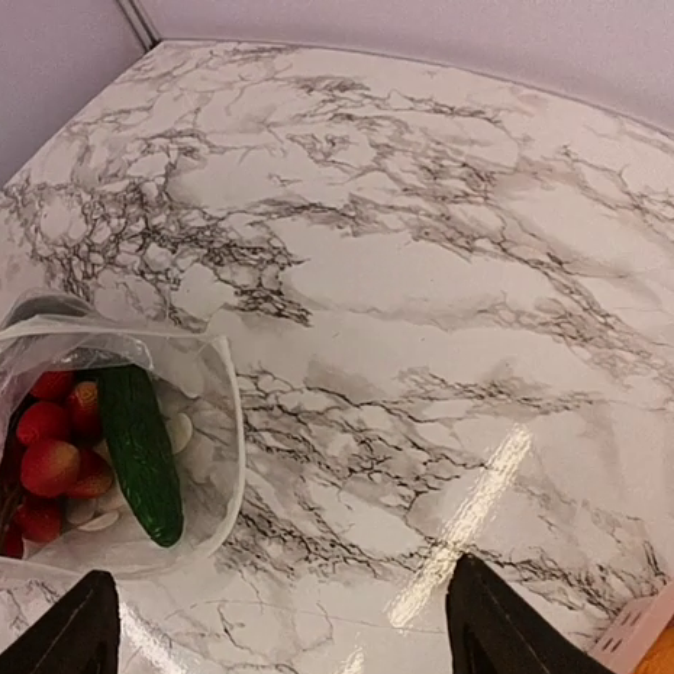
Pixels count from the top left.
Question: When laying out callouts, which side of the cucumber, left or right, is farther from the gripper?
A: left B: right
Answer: A

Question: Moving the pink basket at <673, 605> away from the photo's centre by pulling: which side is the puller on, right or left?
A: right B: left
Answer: A

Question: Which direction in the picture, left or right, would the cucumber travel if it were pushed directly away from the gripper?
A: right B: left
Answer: B

